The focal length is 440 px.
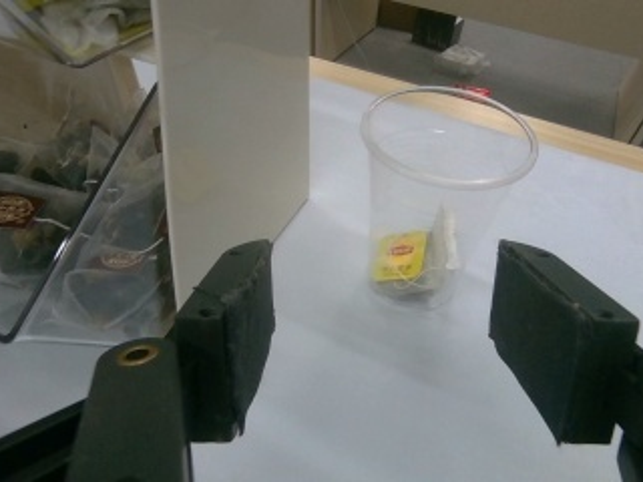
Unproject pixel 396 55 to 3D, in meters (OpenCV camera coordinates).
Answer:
(0.324, -0.796, 1.850)

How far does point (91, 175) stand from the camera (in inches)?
7.98

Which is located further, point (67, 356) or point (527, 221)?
point (527, 221)

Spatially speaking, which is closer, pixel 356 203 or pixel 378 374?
pixel 378 374

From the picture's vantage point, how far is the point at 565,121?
1545mm

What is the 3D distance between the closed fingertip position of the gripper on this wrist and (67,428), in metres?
0.07

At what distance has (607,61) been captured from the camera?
1.90 m

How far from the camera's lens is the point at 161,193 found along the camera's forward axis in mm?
164

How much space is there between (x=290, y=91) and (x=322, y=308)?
4.24 inches

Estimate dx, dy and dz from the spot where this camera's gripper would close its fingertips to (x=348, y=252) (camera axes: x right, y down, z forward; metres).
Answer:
(0.001, 0.000, 0.137)

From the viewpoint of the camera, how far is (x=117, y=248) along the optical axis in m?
0.17

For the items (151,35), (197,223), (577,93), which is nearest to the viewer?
(151,35)

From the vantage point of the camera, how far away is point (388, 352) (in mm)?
207

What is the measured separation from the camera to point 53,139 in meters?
0.22

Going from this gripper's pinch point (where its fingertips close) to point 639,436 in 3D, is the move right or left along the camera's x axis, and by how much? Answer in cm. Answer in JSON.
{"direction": "right", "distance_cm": 3.3}

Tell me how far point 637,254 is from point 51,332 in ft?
0.99

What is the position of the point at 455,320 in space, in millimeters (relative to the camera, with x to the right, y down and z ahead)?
(68, 41, 220)

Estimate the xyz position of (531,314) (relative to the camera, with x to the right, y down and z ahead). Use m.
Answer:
(0.040, 0.014, 0.081)

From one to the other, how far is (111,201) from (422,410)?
150mm

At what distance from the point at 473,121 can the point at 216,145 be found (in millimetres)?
113

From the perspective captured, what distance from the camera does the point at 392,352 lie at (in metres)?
0.21

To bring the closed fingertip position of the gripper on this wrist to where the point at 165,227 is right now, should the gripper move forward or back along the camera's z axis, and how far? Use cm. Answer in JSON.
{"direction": "forward", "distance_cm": 6.1}

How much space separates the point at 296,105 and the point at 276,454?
16.0 cm

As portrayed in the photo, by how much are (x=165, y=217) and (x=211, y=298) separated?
105mm

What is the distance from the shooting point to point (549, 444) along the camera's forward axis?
17.9cm

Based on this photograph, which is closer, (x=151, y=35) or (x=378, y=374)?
(x=151, y=35)

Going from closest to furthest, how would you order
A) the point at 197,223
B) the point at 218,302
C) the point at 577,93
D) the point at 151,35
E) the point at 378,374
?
the point at 218,302 < the point at 151,35 < the point at 197,223 < the point at 378,374 < the point at 577,93
